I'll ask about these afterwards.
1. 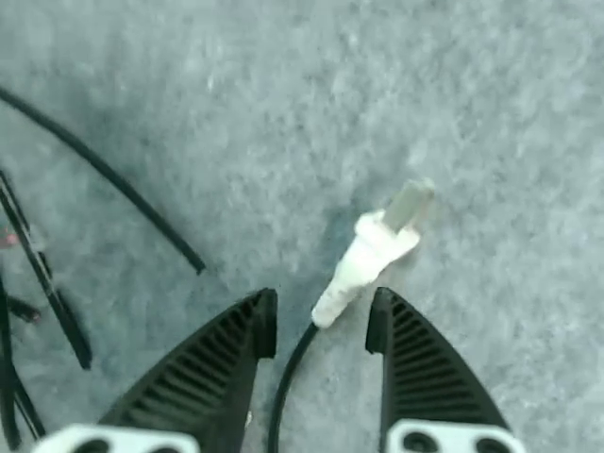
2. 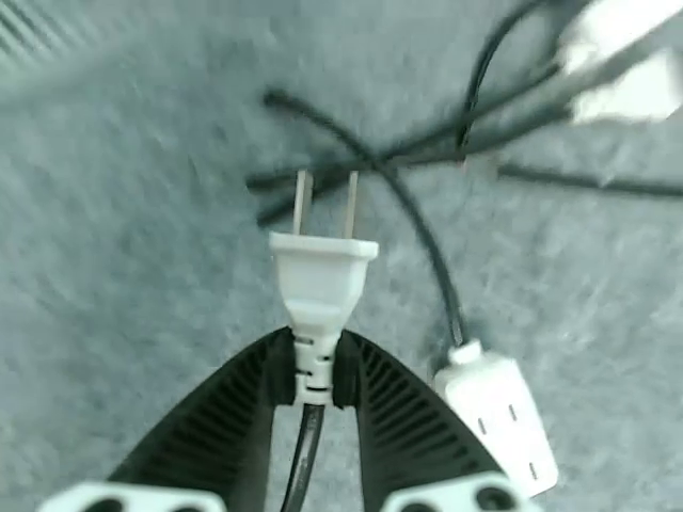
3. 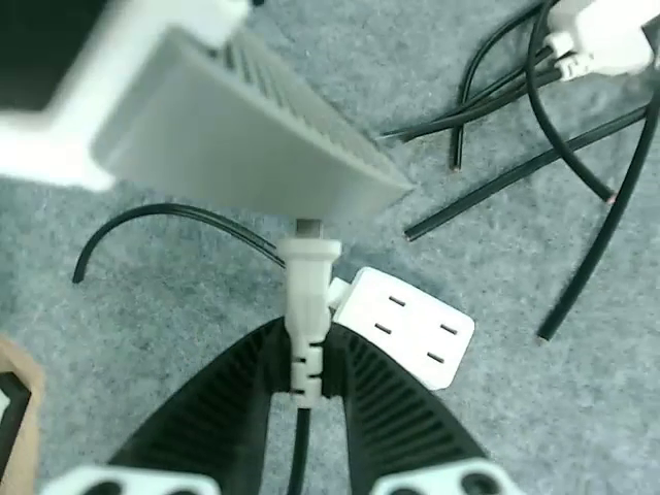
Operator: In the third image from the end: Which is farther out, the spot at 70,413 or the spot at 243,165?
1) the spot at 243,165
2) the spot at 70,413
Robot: 2
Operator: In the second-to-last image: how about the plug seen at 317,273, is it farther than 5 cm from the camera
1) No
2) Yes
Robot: 2
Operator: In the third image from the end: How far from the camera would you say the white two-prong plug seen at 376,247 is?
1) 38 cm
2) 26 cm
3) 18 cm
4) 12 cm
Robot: 4
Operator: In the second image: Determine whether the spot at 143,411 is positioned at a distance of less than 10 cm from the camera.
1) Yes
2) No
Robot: 2
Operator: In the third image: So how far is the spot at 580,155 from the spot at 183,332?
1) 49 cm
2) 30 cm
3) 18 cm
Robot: 3
